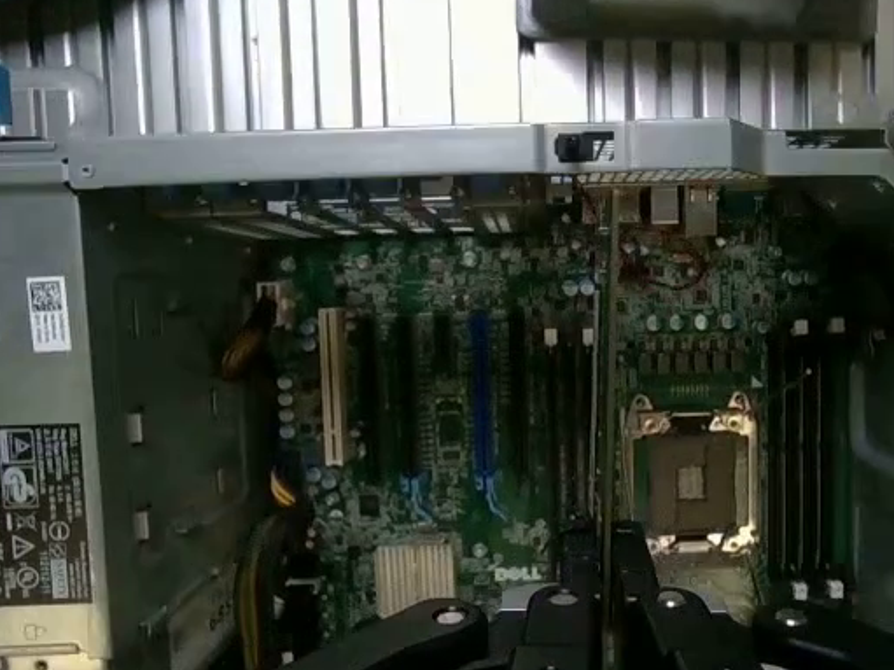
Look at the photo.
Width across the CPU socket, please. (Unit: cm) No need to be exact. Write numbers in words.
Seven centimetres.

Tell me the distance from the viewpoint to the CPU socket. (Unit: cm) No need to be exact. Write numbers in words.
Thirty-nine centimetres.

